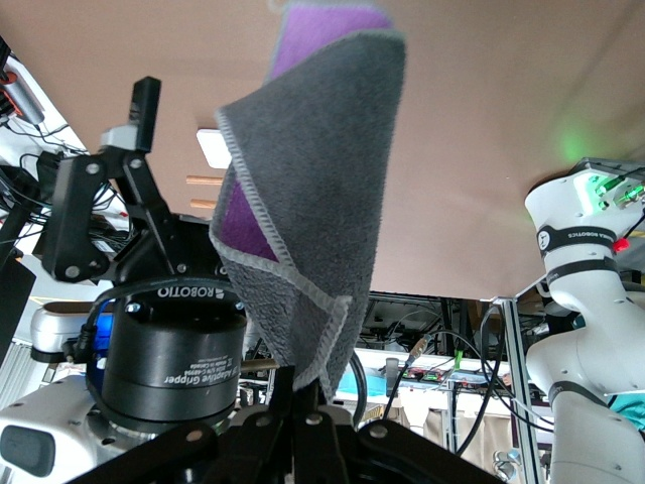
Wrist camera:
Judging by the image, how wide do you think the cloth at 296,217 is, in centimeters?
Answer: Looks like 6.9 centimeters.
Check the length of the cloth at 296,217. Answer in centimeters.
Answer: Roughly 13.7 centimeters.
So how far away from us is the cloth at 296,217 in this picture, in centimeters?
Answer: 15.9 centimeters.
